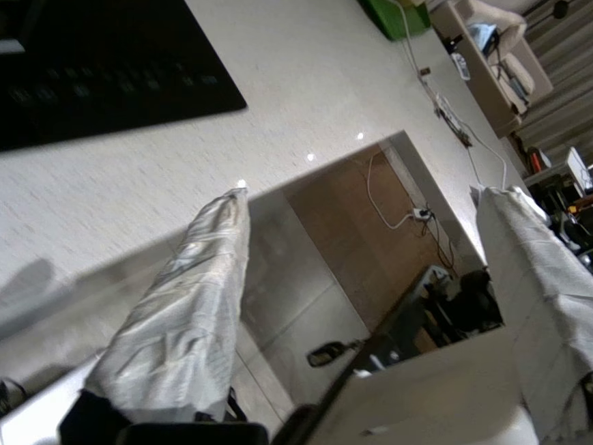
From the camera's viewpoint, the farther of the point at (266, 145) and the point at (262, 412) is the point at (262, 412).
In terms of distance to the camera, between the point at (25, 154) and the point at (109, 53) the larger belongs to the point at (109, 53).
Looking through the camera, the point at (327, 135) is about 594 millimeters away.
